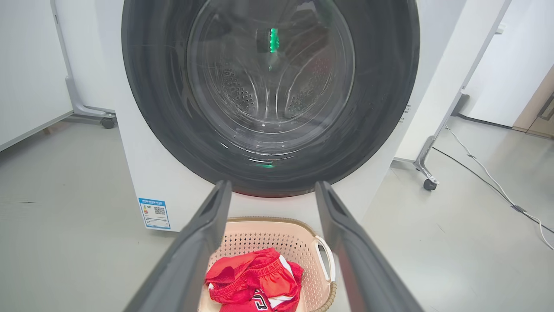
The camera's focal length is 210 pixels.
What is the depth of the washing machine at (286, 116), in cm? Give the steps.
Actual size ~ 53.7 cm
Opposite edges: (117, 116), (402, 116)
Size in the image = 402 - 117 = 285 px
Distance = focal length * actual size / size in the image = 210 * 53.7 / 285 = 39.6 cm
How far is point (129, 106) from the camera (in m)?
0.397
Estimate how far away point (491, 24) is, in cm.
79.9
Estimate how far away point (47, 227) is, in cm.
44.3
